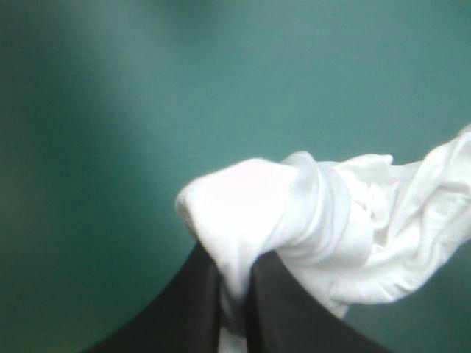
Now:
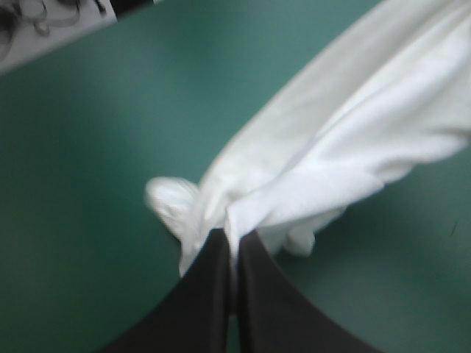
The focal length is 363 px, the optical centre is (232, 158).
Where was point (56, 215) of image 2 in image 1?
[46, 129]
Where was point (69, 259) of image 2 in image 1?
[58, 171]
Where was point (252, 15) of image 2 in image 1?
out of view
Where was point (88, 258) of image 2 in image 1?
[77, 172]
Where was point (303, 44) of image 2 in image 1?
out of view
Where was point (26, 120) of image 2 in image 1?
[19, 35]
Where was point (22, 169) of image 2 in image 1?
[13, 82]
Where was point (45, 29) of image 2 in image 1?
out of view
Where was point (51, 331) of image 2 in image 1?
[37, 234]
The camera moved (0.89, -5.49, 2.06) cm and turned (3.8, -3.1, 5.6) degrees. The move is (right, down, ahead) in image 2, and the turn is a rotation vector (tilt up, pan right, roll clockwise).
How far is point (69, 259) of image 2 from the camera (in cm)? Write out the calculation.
Same point in image 1: (58, 171)
Lens distortion: small
Corrected for the turn = (58, 171) rotated by (-3.8, 3.1, -5.6) degrees = (84, 210)
Parallax in y = 210 - 259 = -49 px
Pixels from centre = 210 - 158 = 52 px
Depth = (focal length * move down - pixels from centre * move ahead) / parallax = (363 * (-5.49) - 52 * 2.06) / (-49) = (-1992.87 - 107.12) / (-49) = -2099.99 / (-49) = 42.9 cm
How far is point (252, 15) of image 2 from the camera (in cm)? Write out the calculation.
Same point in image 1: out of view, so can't triangulate
Depth by eye ≈ 57.1 cm
